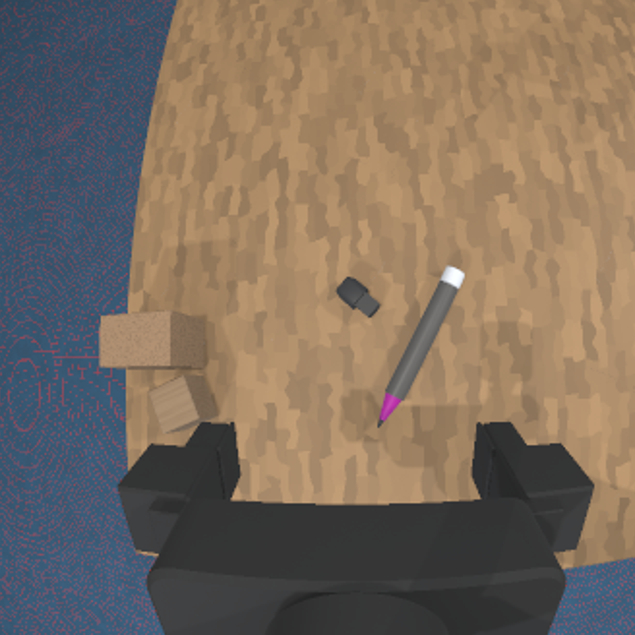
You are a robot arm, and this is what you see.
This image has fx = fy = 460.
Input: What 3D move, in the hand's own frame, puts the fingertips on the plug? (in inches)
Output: Right: 0.1 inches / up: 0.7 inches / forward: 8.1 inches.
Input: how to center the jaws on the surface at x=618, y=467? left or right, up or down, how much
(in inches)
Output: Right: 8.6 inches / down: 4.4 inches.
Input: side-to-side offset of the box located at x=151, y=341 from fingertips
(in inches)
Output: Left: 6.3 inches.
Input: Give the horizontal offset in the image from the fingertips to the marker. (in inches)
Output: Right: 2.0 inches.
